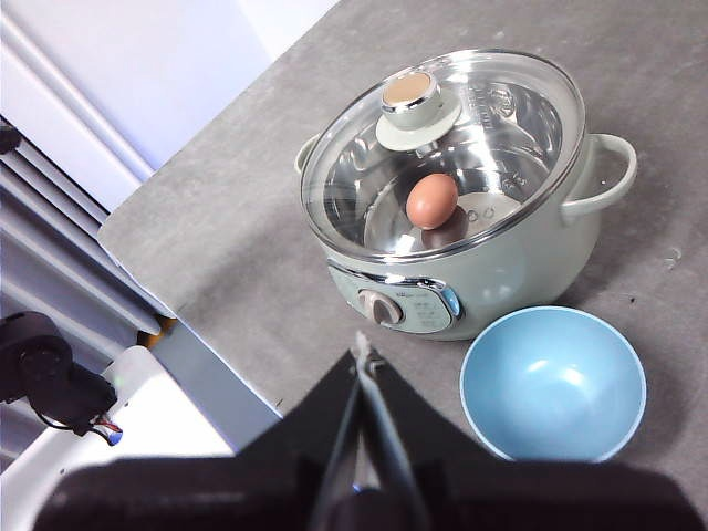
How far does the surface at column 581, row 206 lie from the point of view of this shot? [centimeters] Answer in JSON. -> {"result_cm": 34.2}
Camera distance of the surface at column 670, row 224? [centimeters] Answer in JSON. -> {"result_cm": 43.9}
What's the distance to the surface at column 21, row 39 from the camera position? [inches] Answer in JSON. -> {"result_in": 47.2}
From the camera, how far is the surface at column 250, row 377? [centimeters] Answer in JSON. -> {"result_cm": 52.1}
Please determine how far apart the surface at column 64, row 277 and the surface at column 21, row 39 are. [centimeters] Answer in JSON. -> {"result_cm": 67.9}
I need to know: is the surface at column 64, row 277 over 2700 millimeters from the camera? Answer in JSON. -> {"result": false}
